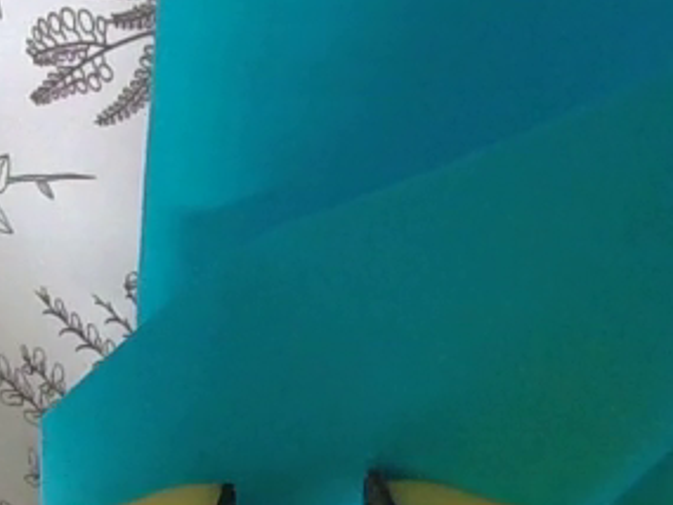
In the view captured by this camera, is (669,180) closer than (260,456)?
Yes

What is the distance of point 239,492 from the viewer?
0.329 ft

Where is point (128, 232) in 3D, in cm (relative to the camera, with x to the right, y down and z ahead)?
(-2.5, -0.2, 10.9)

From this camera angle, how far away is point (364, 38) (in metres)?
0.08

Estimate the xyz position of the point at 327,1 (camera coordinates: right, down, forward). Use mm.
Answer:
(-1, -22, 81)

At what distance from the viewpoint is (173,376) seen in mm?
99

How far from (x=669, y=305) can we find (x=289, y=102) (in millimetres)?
38

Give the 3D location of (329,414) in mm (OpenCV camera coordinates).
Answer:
(-1, 16, 94)

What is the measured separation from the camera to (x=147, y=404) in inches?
3.96

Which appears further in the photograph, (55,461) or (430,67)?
(55,461)

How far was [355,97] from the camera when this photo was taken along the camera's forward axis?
83 mm

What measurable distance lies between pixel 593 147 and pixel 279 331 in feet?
0.12

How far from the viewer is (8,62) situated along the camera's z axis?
0.354 feet

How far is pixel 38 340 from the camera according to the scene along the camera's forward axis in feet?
0.41

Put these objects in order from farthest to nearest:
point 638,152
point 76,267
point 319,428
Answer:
point 76,267, point 319,428, point 638,152

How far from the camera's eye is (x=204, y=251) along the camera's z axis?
0.10m

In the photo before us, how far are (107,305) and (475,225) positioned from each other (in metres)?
0.05

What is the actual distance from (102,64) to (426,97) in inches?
1.59

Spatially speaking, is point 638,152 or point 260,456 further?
point 260,456

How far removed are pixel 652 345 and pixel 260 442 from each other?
4.0 centimetres

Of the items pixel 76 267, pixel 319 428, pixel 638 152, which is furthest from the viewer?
pixel 76 267

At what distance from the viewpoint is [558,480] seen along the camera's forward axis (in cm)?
8.8
